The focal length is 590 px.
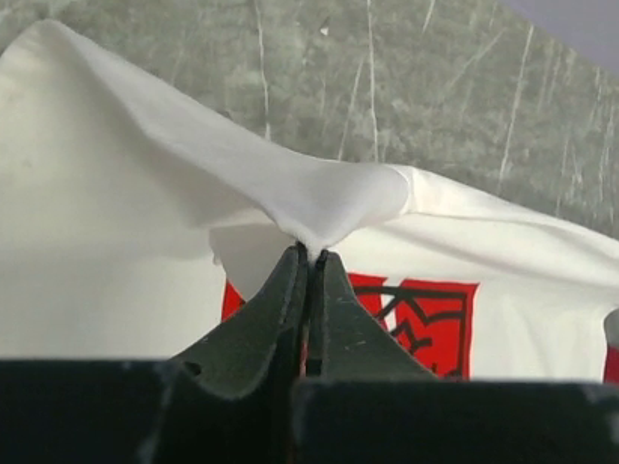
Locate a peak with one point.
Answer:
(312, 205)

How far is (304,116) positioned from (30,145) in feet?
0.559

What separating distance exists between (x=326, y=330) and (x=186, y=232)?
0.239m

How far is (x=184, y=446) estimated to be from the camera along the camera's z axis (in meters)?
0.043

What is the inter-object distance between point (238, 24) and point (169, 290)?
161mm

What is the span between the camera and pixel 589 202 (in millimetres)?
668

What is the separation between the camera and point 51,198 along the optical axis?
285mm

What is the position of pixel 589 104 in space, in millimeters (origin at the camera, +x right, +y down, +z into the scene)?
(327, -149, 663)

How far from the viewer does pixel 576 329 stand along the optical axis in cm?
60.5

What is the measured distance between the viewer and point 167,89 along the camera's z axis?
311 mm

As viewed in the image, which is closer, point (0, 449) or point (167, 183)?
point (0, 449)

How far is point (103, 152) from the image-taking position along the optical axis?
29.5 centimetres

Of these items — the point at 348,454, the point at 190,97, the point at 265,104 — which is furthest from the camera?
the point at 265,104

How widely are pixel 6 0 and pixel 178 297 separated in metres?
0.168

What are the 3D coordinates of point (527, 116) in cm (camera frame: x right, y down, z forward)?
(21.8, -11.5, 57.1)

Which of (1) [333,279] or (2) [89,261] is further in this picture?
(2) [89,261]

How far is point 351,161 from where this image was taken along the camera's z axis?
16.34 inches

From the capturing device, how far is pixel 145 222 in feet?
1.020
